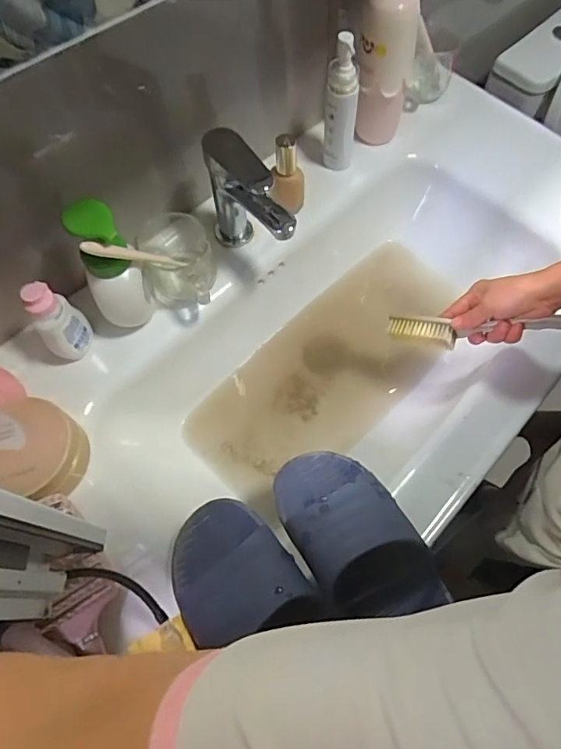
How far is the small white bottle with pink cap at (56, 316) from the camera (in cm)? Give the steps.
Edges: (33, 282), (81, 358)
Physical size ≈ 9.9 cm
Size in the image = √((81 - 33)² + (358 - 282)²) = 90 px
Focal length ≈ 480 px
Distance from the camera = focal length · physical size / size in the image = 480 · 9.9 / 90 = 52.8 cm
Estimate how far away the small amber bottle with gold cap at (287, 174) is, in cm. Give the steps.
Edges: (291, 136), (286, 210)
Physical size ≈ 9.6 cm
Size in the image = √((291 - 286)² + (210 - 136)²) = 74 px
Distance from the camera = focal length · physical size / size in the image = 480 · 9.6 / 74 = 62.3 cm
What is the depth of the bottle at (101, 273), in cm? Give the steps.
Edges: (82, 198), (134, 328)
Physical size ≈ 15.2 cm
Size in the image = √((134 - 82)² + (328 - 198)²) = 140 px
Distance from the camera = focal length · physical size / size in the image = 480 · 15.2 / 140 = 52.1 cm
